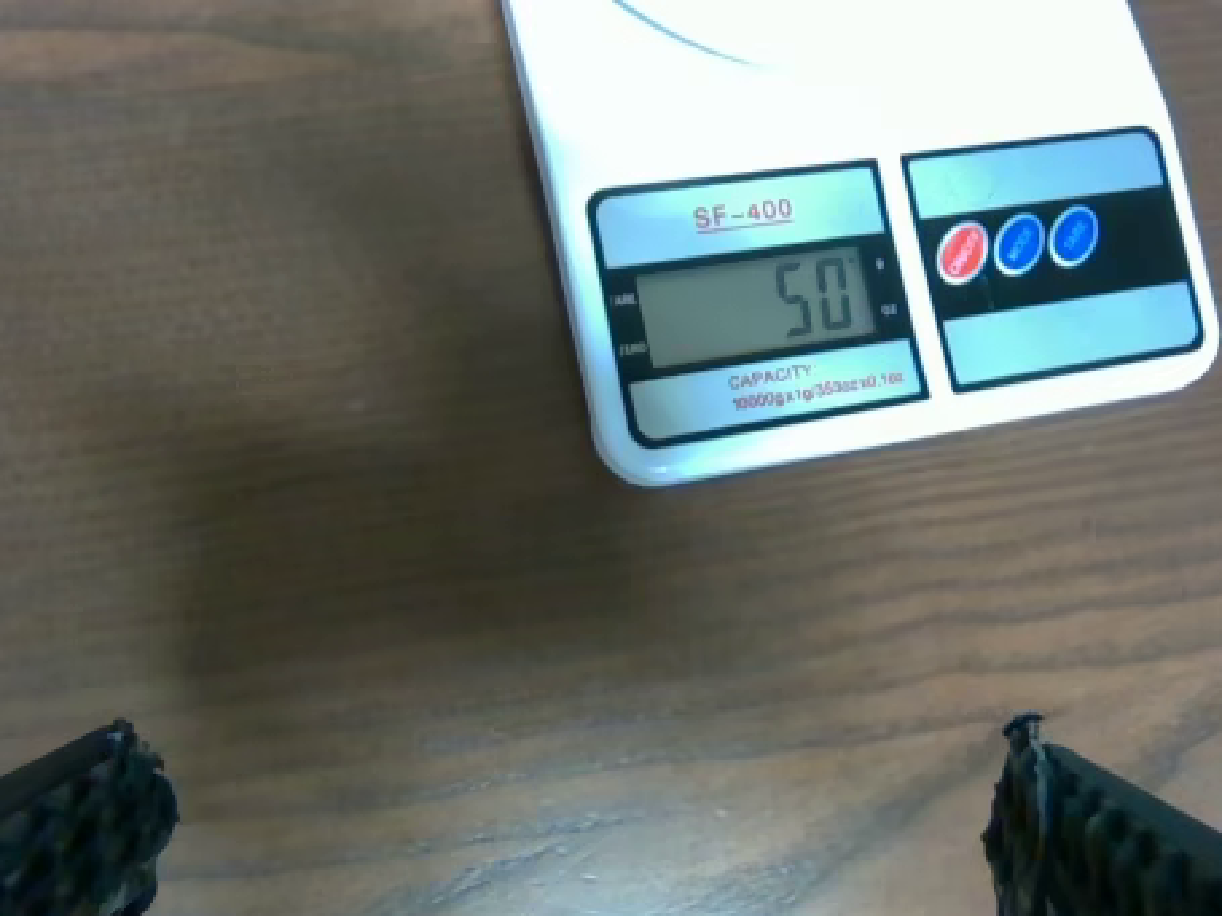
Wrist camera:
**Question:** With the gripper camera view in mind, would the display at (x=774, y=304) be narrower than 30 mm?
a) Yes b) No
**Answer:** a) Yes

**Question:** Picture the camera frozen in place: which way must the scale at (x=868, y=189) move to reach the horizontal centre of the image?
a) right b) left
**Answer:** b) left

